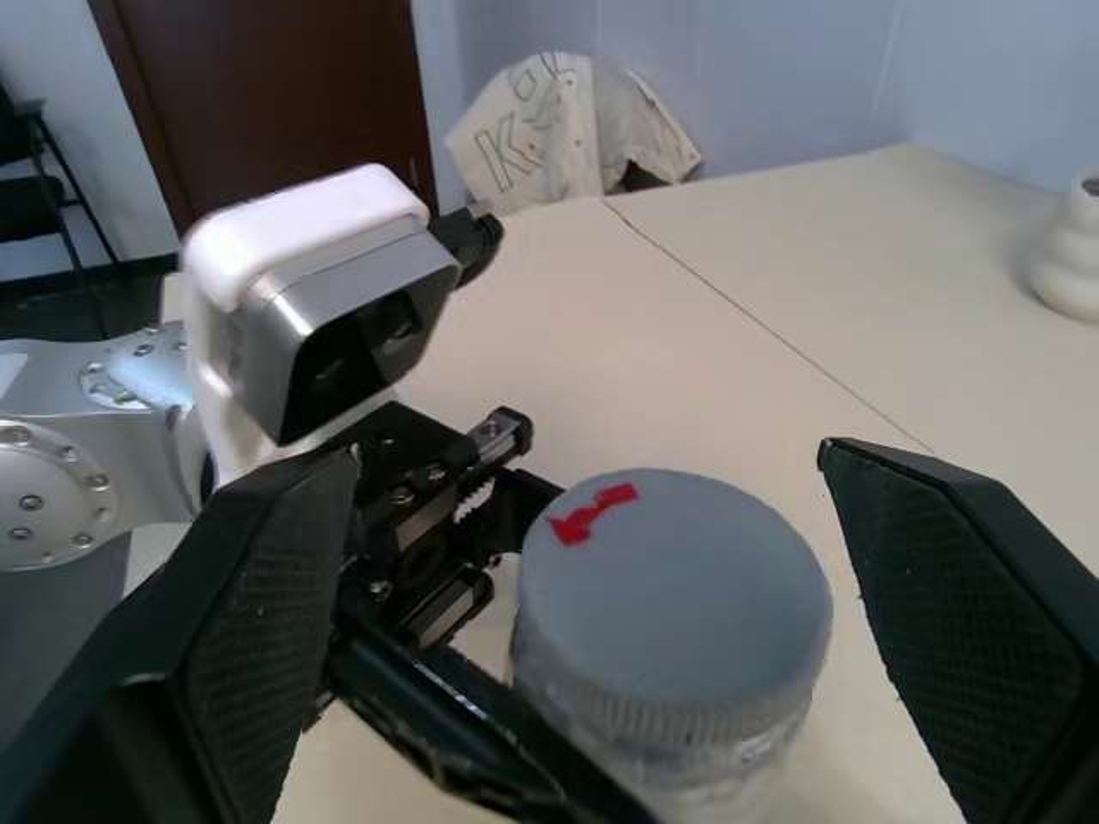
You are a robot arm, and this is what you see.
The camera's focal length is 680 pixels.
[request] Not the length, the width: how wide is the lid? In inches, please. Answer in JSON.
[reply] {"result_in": 1.9}
